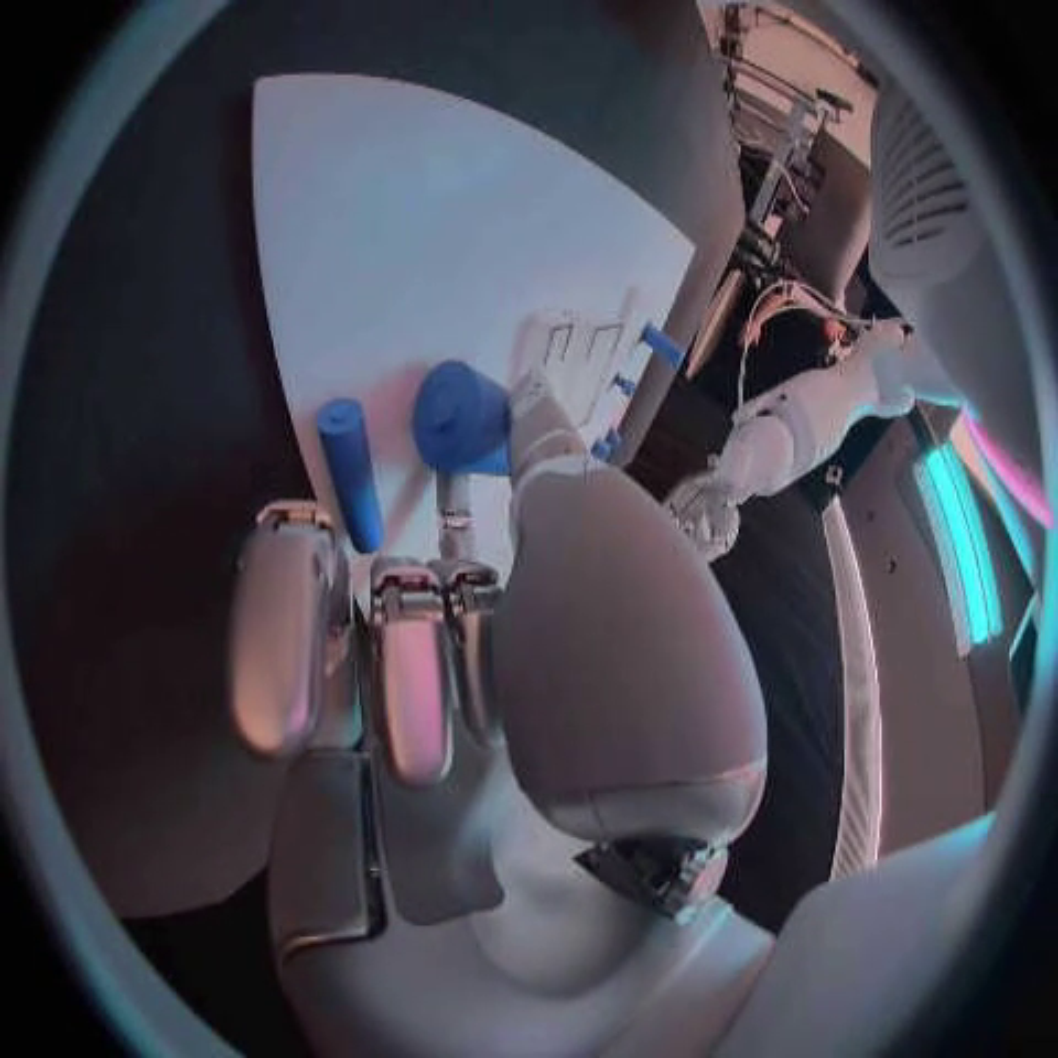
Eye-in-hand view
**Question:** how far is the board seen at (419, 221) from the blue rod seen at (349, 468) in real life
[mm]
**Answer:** 64 millimeters

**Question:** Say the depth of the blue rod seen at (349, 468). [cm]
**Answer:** 8.0 centimeters

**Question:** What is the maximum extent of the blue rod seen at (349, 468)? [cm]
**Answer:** 4.7 centimeters

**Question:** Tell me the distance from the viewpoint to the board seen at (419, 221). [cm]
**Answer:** 6.7 centimeters

